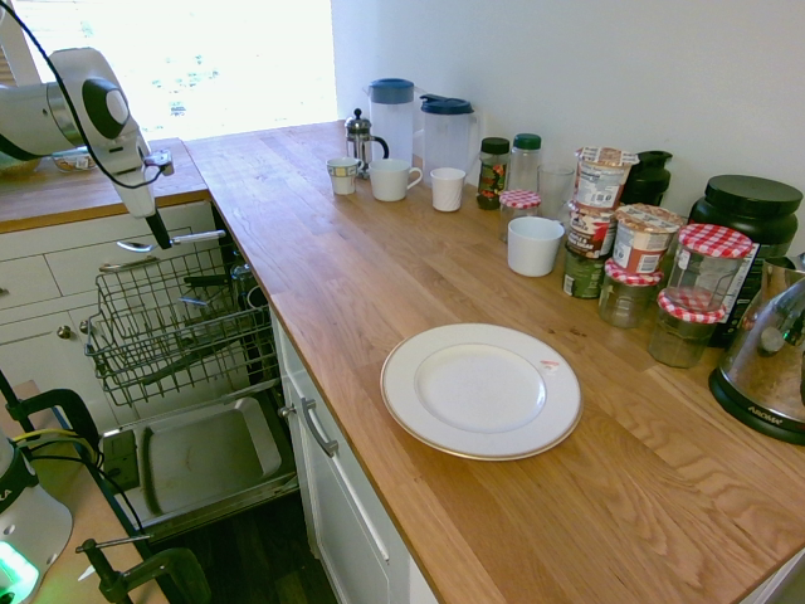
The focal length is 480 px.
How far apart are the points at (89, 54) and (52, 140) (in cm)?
15.4
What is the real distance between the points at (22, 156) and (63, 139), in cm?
7.3
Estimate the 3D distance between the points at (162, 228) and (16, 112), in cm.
29.3
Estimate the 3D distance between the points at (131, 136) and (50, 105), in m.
0.141
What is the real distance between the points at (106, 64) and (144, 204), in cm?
22.4
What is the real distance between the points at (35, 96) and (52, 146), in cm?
6.9
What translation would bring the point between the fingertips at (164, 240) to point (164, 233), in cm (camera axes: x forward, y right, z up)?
-2.0, 1.0, 1.2
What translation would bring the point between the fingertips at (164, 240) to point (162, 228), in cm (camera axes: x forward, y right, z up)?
-2.7, 1.1, 2.1
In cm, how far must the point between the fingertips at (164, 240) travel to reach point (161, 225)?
4.2
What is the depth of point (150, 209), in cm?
83.4
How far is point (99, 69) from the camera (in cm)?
76.0
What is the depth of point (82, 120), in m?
0.702
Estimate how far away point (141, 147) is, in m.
0.839
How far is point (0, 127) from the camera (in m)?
0.680
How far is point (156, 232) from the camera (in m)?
0.936
